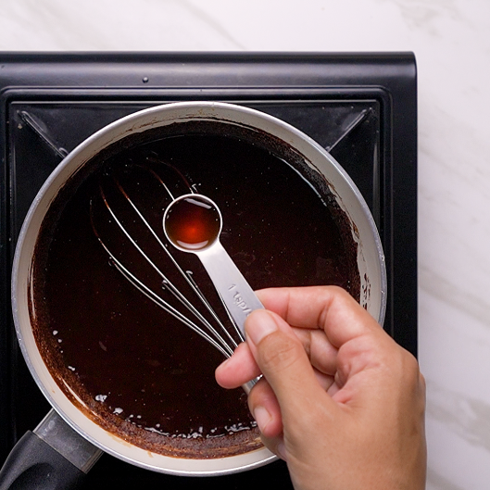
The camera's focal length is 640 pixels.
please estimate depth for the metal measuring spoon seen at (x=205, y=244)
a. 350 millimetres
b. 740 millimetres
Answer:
a.
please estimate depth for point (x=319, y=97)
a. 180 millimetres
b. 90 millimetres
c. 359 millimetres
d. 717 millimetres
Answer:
c.
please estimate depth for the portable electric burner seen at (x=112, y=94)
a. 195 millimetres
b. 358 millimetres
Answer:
b.
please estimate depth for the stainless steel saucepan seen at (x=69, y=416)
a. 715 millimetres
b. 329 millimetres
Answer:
b.
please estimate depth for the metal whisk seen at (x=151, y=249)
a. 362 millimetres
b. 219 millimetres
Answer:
a.
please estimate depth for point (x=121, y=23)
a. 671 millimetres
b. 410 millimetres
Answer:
b.
